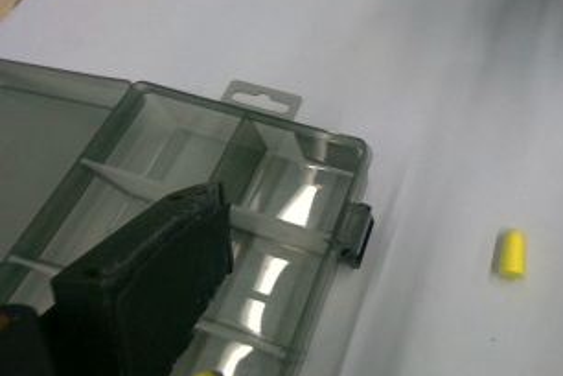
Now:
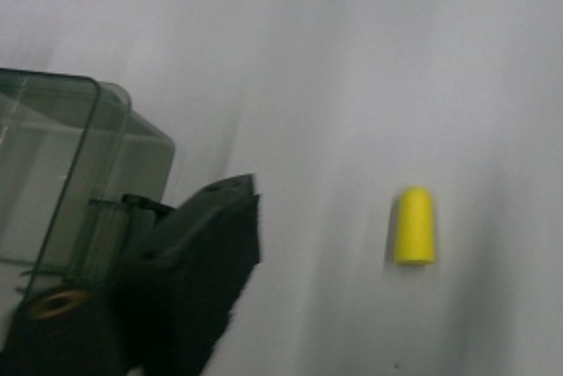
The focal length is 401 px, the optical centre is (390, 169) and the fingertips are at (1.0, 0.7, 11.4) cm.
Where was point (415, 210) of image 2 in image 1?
[513, 240]
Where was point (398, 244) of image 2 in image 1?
[501, 261]
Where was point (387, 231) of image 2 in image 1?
[492, 253]
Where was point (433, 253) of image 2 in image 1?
[523, 269]
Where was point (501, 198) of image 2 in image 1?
out of view
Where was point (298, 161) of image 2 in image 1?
[440, 203]
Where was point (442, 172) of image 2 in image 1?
[530, 220]
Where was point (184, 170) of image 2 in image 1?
[370, 198]
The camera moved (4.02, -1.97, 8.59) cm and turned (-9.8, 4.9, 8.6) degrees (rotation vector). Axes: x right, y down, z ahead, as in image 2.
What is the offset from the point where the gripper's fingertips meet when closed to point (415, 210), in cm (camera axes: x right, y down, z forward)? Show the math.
In image 1: (513, 240)
Lens distortion: small
With the camera's turn undone = (513, 240) rotated by (9.8, -4.9, -8.6) degrees = (479, 154)
Disparity in x = 479 - 415 = 64 px
Pixels from centre = 479 - 390 = 89 px
Depth = (focal length * move right - pixels from centre * move ahead) / disparity = (401 * 4.02 - 89 * 8.59) / 64 = (1612.02 - 764.51) / 64 = 847.51 / 64 = 13.2 cm
Right of the camera = (x - centre x) * depth / focal length = (415 - 390) * 13.2 / 401 = 0.8 cm
Down from the camera = (y - centre y) * depth / focal length = (210 - 169) * 13.2 / 401 = 1.3 cm
From the fingertips = (right, down, depth) - fingertips = (0.8, 1.3, 13.2) - (1.0, 0.7, 11.4) = (-0.2, 0.6, 1.8) cm
Between the fingers? no
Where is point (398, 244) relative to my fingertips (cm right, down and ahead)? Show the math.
In image 1: (501, 261)
Lens distortion: small
With the camera's turn undone = (501, 261) rotated by (9.8, -4.9, -8.6) degrees = (470, 176)
Disparity in x = 470 - 398 = 72 px
Pixels from centre = 470 - 390 = 80 px
Depth = (focal length * move right - pixels from centre * move ahead) / disparity = (401 * 4.02 - 80 * 8.59) / 72 = (1612.02 - 687.2) / 72 = 924.82 / 72 = 12.8 cm
Right of the camera = (x - centre x) * depth / focal length = (398 - 390) * 12.8 / 401 = 0.3 cm
Down from the camera = (y - centre y) * depth / focal length = (244 - 169) * 12.8 / 401 = 2.4 cm
From the fingertips = (right, down, depth) - fingertips = (0.3, 2.4, 12.8) - (1.0, 0.7, 11.4) = (-0.7, 1.7, 1.4) cm
Between the fingers? no
